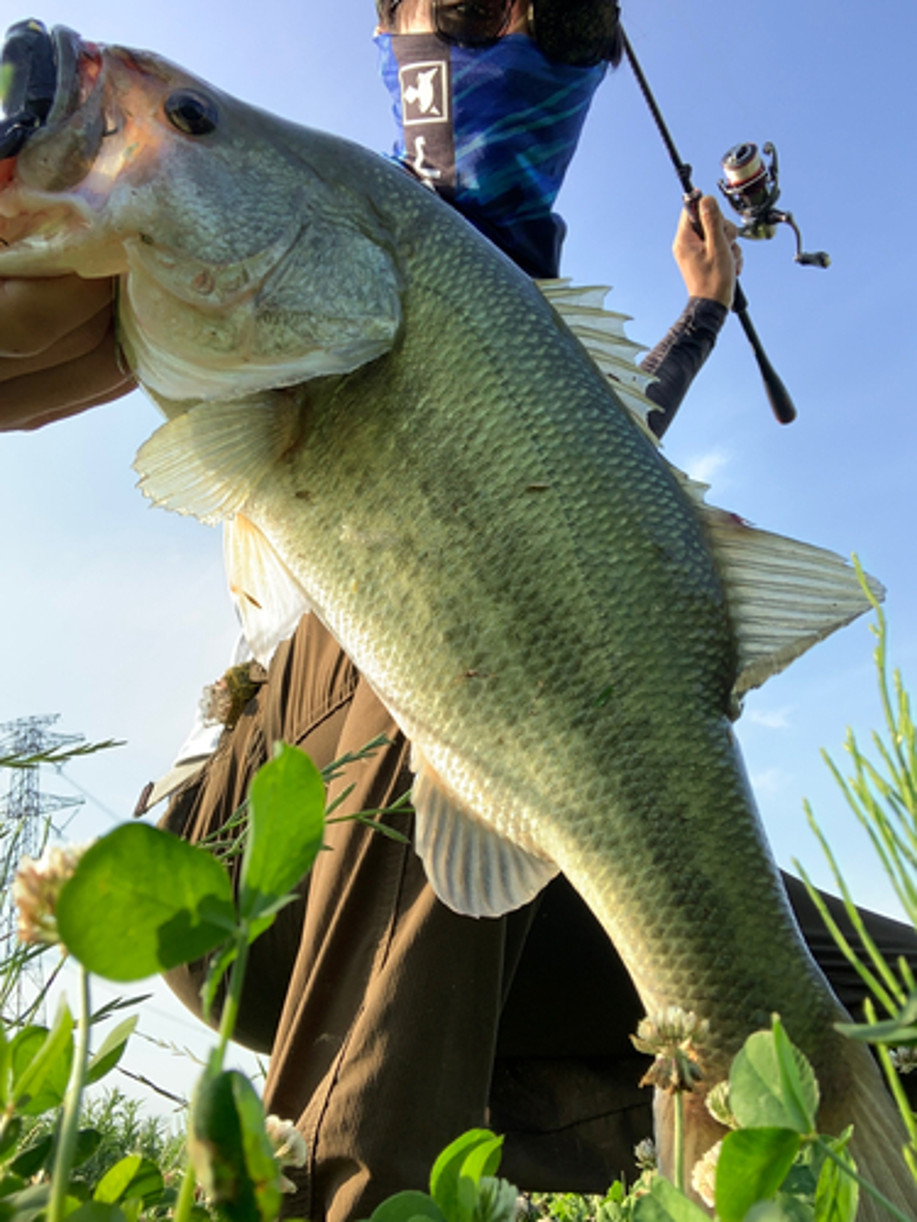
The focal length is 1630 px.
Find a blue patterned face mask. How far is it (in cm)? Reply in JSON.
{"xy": [490, 133], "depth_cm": 146.8}
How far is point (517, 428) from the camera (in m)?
1.10
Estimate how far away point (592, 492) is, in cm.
109.8
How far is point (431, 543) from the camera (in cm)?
107.0
